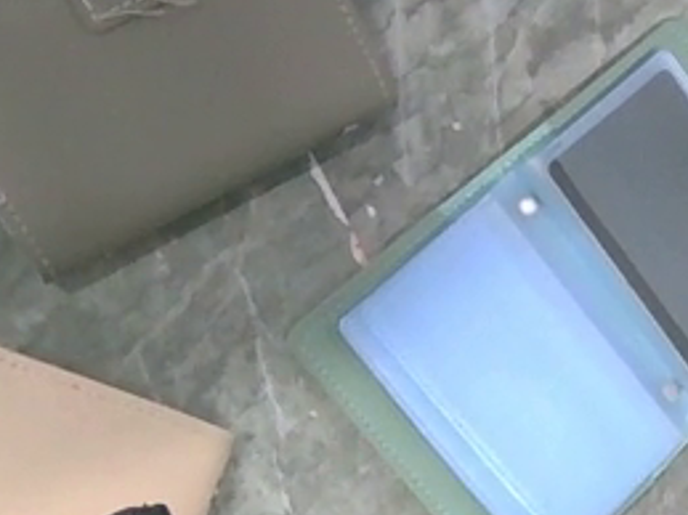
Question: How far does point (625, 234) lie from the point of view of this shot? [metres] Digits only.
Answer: 0.337

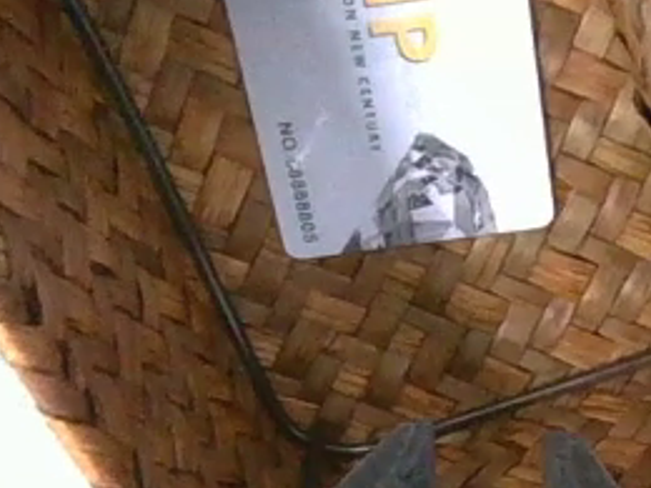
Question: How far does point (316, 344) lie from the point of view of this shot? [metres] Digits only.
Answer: 0.232

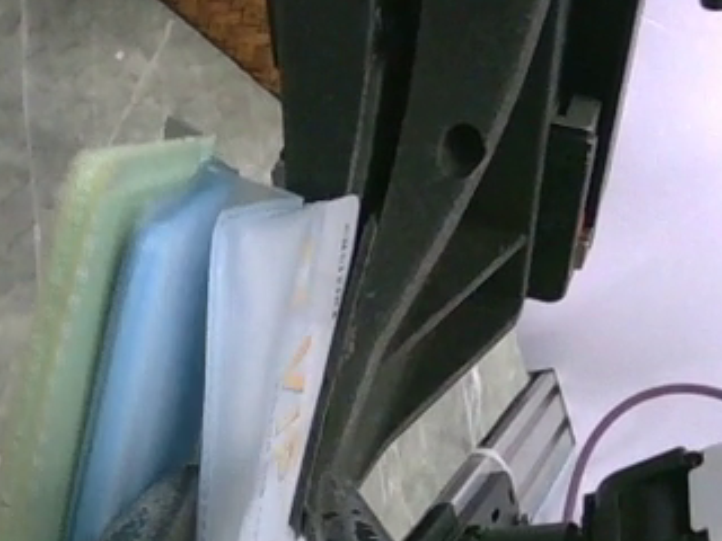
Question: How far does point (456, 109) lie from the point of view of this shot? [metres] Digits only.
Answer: 0.176

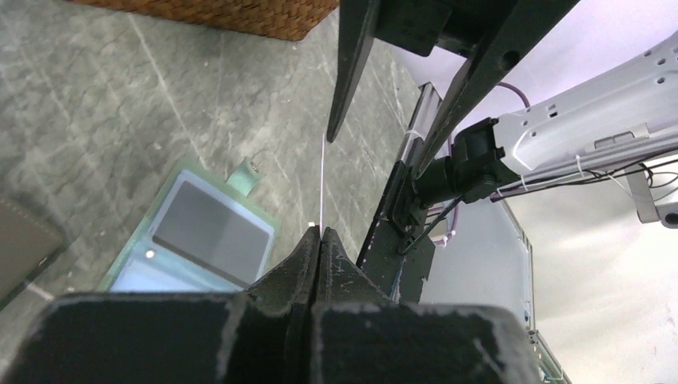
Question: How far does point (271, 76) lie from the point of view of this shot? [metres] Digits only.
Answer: 0.371

